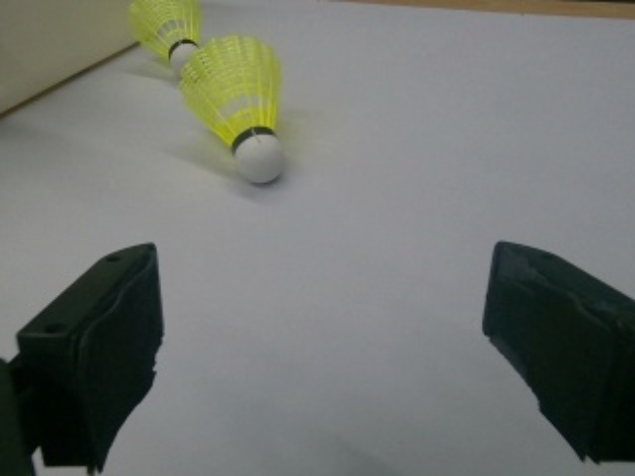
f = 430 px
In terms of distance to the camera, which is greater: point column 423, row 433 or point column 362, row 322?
point column 362, row 322
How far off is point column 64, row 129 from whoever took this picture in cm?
approximately 30.6 cm
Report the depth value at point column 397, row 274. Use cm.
approximately 18.7 cm
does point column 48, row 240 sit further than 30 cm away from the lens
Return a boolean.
false
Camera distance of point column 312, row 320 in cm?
approximately 17.3 cm
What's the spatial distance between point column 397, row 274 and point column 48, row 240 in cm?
approximately 18.0 cm
